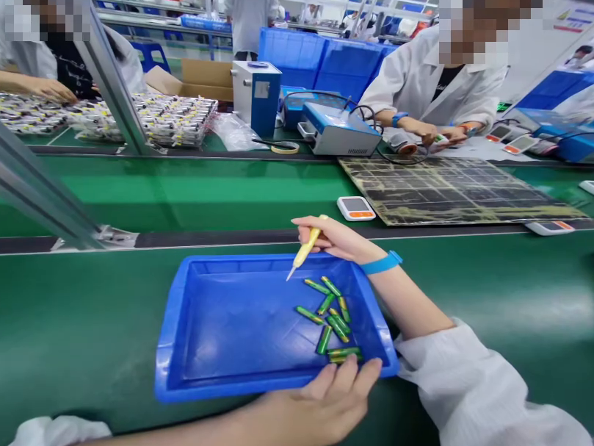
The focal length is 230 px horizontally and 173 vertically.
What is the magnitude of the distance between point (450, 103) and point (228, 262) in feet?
3.904

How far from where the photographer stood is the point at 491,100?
2.880 feet

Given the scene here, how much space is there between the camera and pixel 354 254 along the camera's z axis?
33.3 cm

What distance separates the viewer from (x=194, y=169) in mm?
680

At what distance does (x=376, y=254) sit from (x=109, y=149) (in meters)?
0.740

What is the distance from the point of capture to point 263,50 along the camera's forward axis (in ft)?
5.855

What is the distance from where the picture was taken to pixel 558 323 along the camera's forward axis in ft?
1.486

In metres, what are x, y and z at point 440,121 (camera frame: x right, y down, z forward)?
(0.626, -0.594, 1.029)

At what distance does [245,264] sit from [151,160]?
0.479 metres

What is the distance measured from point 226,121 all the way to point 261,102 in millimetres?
132

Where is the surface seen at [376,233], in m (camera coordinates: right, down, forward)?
(0.160, 0.027, 0.495)

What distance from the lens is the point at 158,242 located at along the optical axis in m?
0.397

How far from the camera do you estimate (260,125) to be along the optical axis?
0.667m

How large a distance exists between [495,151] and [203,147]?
3.567ft

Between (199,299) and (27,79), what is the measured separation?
36.93 inches

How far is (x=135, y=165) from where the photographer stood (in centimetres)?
58.9

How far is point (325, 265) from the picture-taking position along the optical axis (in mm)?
406

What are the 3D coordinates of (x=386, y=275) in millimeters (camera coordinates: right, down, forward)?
(118, 92, 329)
